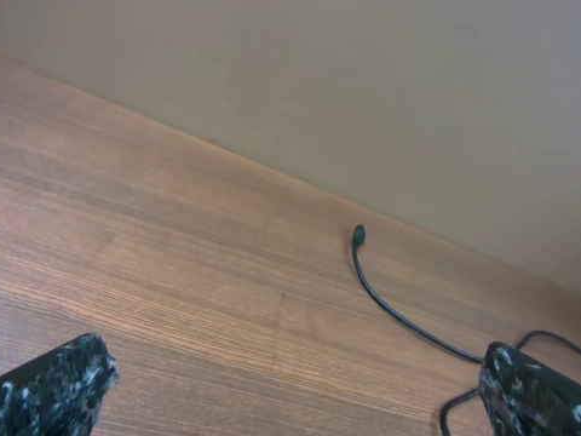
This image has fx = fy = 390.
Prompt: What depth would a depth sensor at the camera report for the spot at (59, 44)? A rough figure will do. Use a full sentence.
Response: The camera sees the spot at (59, 44) at a depth of 544 mm.

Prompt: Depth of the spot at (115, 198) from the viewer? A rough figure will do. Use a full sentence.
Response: Seen from the camera, the spot at (115, 198) lies at a depth of 402 mm.

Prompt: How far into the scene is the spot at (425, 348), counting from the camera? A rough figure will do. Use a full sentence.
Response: Looking through the camera, the spot at (425, 348) is about 413 mm away.

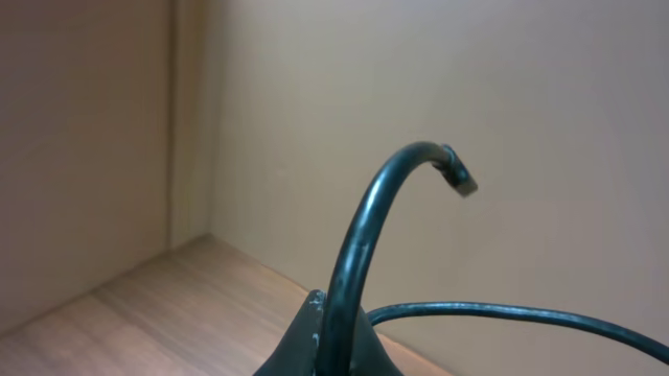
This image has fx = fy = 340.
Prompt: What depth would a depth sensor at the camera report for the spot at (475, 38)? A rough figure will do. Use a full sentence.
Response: The camera sees the spot at (475, 38) at a depth of 463 mm.

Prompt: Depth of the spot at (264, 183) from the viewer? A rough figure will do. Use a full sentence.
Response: Seen from the camera, the spot at (264, 183) lies at a depth of 718 mm.

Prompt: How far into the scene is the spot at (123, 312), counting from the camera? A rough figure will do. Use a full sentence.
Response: Looking through the camera, the spot at (123, 312) is about 589 mm away.

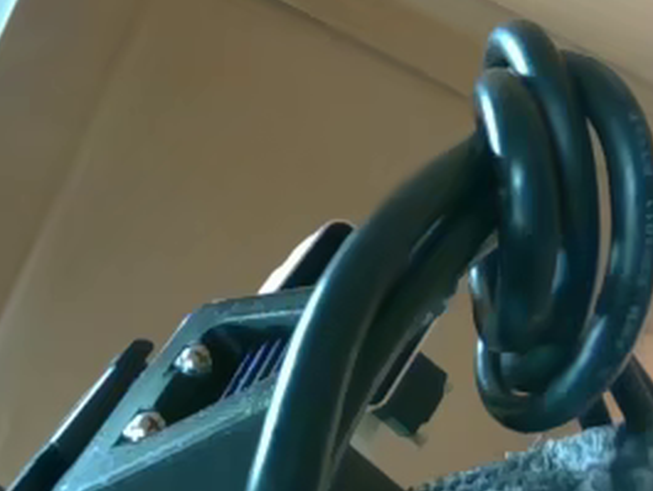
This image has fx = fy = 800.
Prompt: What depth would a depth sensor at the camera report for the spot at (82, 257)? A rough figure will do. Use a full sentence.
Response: The camera sees the spot at (82, 257) at a depth of 876 mm.

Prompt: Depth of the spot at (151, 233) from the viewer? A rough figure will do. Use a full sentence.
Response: Seen from the camera, the spot at (151, 233) lies at a depth of 880 mm.

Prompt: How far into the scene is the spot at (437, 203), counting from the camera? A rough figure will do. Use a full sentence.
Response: Looking through the camera, the spot at (437, 203) is about 101 mm away.

